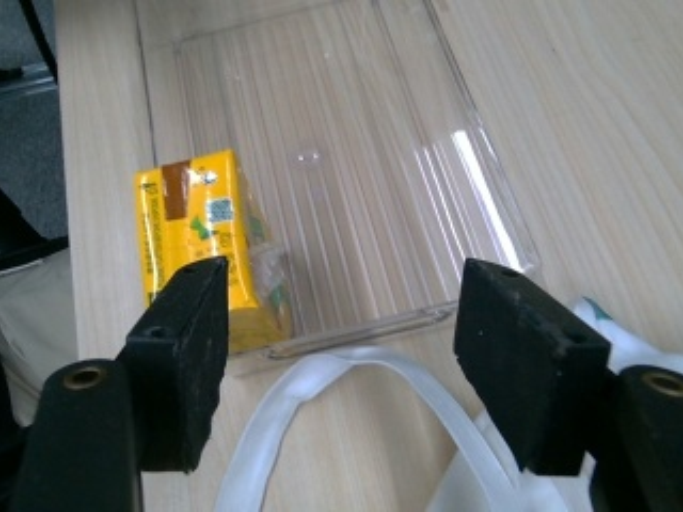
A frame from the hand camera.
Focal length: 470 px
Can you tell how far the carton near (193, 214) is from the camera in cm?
Approx. 16.4 cm
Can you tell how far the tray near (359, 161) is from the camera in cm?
Approx. 30.3 cm
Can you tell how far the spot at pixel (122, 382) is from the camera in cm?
Approx. 6.2 cm
